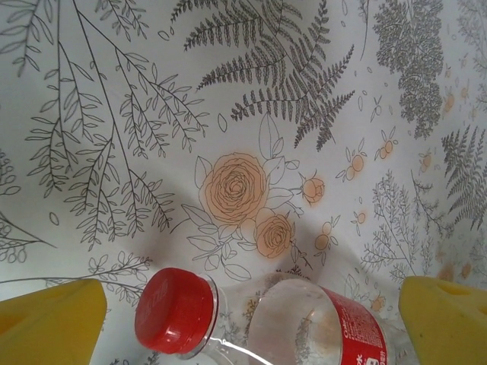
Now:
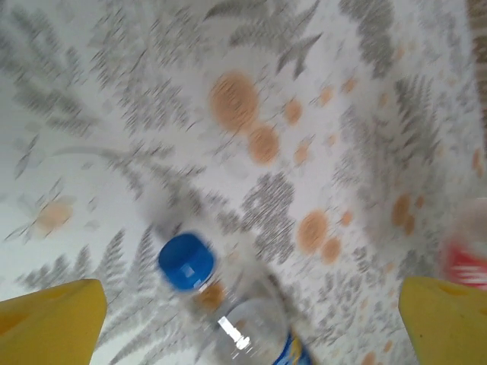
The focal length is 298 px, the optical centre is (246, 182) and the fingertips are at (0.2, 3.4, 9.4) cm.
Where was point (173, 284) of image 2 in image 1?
out of view
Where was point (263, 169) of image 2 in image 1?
[272, 266]
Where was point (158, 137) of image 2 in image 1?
[128, 247]
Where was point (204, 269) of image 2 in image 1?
out of view
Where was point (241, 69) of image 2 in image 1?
[246, 149]
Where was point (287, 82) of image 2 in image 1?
[308, 154]
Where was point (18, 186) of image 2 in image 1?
out of view
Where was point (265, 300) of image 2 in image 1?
out of view
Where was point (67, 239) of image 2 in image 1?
out of view
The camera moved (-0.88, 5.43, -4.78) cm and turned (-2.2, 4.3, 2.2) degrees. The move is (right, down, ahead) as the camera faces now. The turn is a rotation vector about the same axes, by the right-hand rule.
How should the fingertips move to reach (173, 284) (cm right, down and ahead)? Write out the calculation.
In image 1: out of view, so can't triangulate
Estimated depth ≈ 15.9 cm
Right of the camera = (x − centre x) × depth / focal length = (173 − 246) × 15.9 / 298 = -3.9 cm
Down from the camera = (y − centre y) × depth / focal length = (284 − 182) × 15.9 / 298 = 5.4 cm
From the fingertips = (right, down, depth) − fingertips = (-3.9, 5.4, 15.9) − (0.2, 3.4, 9.4) = (-4.1, 2.0, 6.5) cm
Between the fingers? no
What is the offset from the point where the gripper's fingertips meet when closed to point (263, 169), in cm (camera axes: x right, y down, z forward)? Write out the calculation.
In image 1: (272, 266)
Lens distortion: small
Corrected for the turn = (272, 266) rotated by (2.2, -4.3, -2.2) degrees = (252, 253)
Parallax in y = 253 − 169 = 84 px
Pixels from centre = 253 − 182 = 71 px
Depth = (focal length × move down − pixels from centre × move ahead) / parallax = (298 × 5.43 − 71 × (-4.78)) / 84 = (1618.14 − (-339.38)) / 84 = 1957.52 / 84 = 23.3 cm
Right of the camera = (x − centre x) × depth / focal length = (263 − 246) × 23.3 / 298 = 1.3 cm
Down from the camera = (y − centre y) × depth / focal length = (169 − 182) × 23.3 / 298 = -1.0 cm
From the fingertips = (right, down, depth) − fingertips = (1.3, -1.0, 23.3) − (0.2, 3.4, 9.4) = (1.1, -4.4, 13.9) cm
Between the fingers? no
